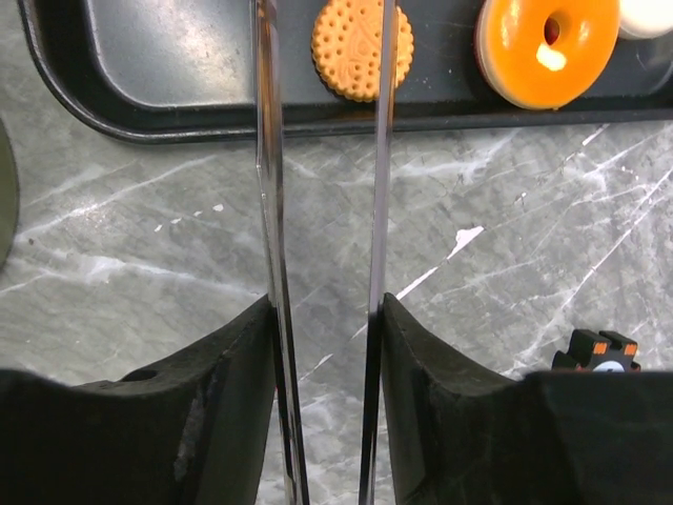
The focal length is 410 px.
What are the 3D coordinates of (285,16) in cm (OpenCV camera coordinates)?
(-2.7, -10.7, 18.8)

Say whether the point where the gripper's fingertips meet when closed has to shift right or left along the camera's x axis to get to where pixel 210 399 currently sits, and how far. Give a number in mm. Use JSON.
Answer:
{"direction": "left", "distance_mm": 17}

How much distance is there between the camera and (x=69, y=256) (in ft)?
0.622

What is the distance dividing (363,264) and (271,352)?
0.111 meters

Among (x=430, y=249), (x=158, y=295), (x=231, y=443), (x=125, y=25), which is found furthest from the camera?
(x=430, y=249)

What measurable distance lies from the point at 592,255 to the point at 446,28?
6.57 inches

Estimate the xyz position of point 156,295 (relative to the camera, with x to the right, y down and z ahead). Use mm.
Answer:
(-93, 22, 203)

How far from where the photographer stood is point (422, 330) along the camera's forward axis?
0.349ft

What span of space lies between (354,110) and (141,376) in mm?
156

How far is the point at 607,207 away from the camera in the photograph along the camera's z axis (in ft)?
0.843

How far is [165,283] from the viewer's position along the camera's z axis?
20.3 cm

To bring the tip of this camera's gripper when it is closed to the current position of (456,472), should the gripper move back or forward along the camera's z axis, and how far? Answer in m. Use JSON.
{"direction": "back", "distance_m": 0.097}

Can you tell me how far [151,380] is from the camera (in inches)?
2.81

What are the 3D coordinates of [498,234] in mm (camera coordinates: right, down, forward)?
(90, -9, 242)

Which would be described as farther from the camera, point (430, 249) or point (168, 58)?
point (430, 249)

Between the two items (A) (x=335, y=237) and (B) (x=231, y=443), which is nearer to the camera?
(B) (x=231, y=443)

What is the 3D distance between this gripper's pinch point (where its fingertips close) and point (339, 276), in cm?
7.5

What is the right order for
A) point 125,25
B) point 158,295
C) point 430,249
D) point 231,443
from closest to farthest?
point 231,443
point 125,25
point 158,295
point 430,249

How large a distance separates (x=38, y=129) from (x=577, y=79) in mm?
245

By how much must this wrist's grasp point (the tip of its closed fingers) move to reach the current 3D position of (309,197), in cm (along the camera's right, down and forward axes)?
(-1.2, -4.5, 6.1)

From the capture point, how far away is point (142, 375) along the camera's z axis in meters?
0.077

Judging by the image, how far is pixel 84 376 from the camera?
0.667 ft

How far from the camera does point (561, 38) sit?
192 mm

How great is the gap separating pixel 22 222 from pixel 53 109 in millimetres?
52

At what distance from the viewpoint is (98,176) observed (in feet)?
0.607

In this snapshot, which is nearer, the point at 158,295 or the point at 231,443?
the point at 231,443

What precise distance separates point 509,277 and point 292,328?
133 mm
